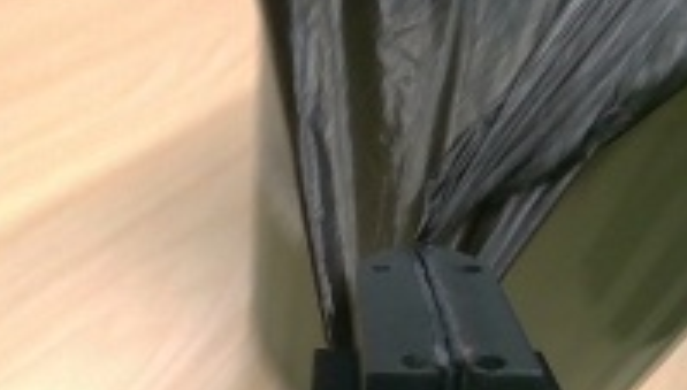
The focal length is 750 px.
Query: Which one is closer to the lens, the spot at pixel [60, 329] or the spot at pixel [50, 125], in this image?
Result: I'd say the spot at pixel [60, 329].
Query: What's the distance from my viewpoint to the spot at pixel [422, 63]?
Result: Looks like 16.3 centimetres.
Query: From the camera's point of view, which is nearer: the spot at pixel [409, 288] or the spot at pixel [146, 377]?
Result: That would be the spot at pixel [409, 288].
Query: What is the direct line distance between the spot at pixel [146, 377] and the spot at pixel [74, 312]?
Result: Estimated: 4.4 centimetres.
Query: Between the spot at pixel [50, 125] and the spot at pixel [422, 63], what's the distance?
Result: About 28.6 centimetres apart.
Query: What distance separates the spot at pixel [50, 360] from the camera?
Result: 27.7 centimetres.
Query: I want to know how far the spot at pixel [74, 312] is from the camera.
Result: Depth: 29.7 centimetres.
